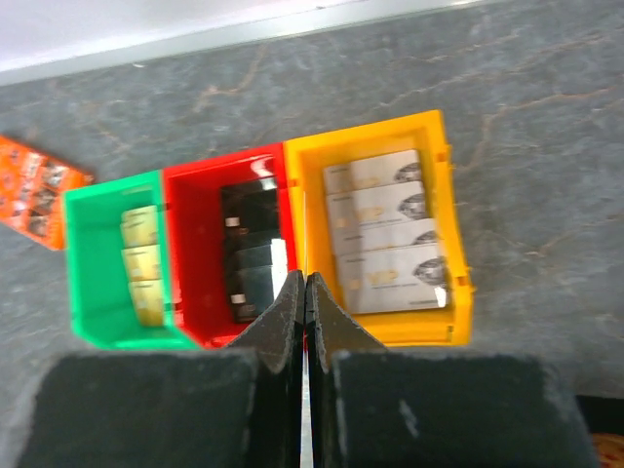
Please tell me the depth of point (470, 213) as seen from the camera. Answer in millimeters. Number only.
337

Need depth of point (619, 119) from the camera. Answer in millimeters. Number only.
304

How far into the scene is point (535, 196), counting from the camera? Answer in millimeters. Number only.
321

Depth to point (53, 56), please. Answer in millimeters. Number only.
488

